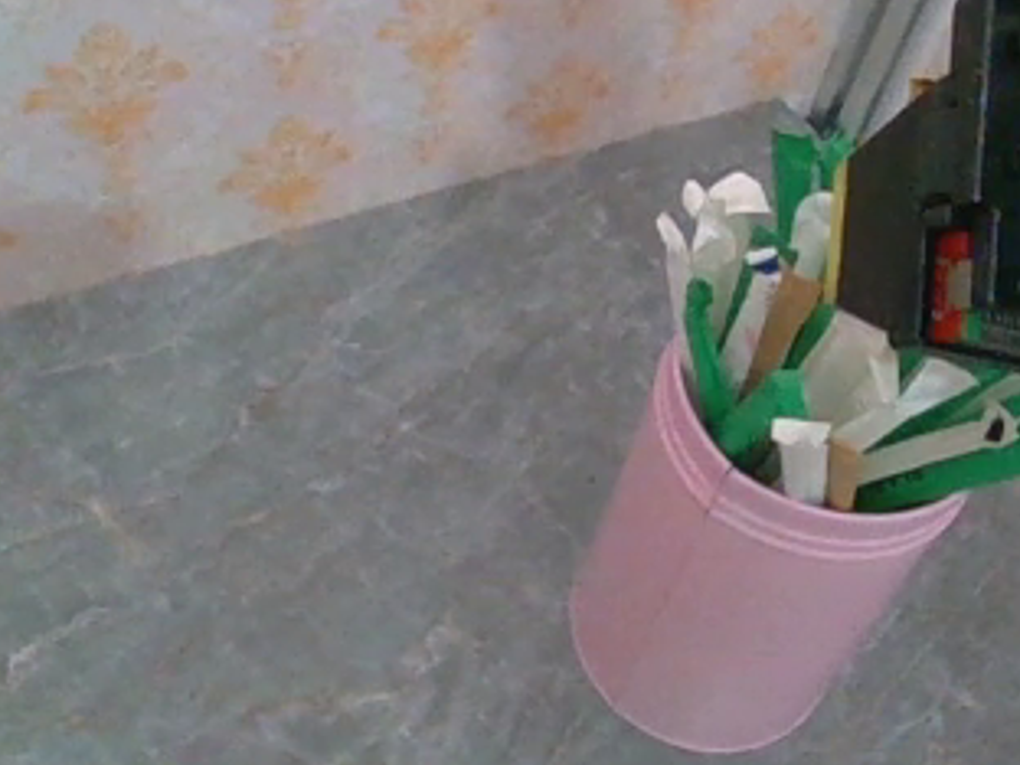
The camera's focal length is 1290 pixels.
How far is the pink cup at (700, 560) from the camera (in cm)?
43.1
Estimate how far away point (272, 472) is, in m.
0.504
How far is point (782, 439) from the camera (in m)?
0.317
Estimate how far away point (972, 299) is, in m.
0.229
